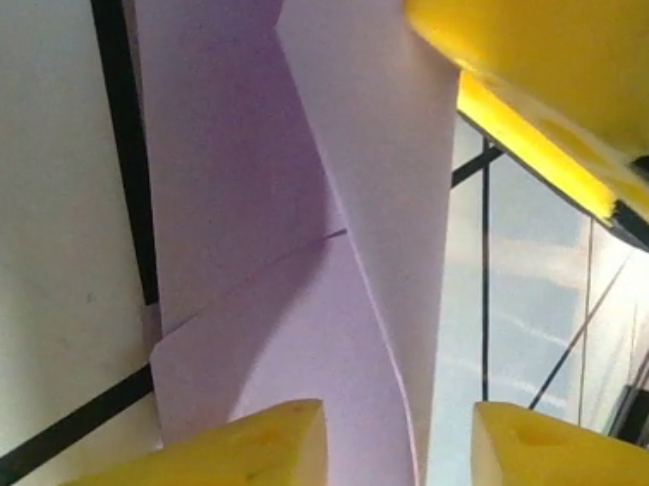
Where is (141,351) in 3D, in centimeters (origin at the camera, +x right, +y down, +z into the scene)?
(-2.3, 1.3, 9.0)

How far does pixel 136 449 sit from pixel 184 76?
1.91 inches

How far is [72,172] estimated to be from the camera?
0.250 ft

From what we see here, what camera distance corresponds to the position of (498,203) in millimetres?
177

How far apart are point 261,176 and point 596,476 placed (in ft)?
0.19

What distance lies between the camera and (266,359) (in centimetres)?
11.0

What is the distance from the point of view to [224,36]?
3.52 inches

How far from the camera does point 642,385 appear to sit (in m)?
0.43

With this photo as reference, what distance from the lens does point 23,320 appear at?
76 millimetres

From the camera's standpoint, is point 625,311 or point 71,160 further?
point 625,311

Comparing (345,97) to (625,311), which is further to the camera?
(625,311)

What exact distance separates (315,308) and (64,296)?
48mm

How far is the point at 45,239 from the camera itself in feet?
0.25

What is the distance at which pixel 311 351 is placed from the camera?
119mm

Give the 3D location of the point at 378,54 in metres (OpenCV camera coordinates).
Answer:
(0.009, -0.032, 0.111)

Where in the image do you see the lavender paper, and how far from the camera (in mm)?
(340, 28), 106 mm

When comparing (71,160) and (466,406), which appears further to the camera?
(466,406)
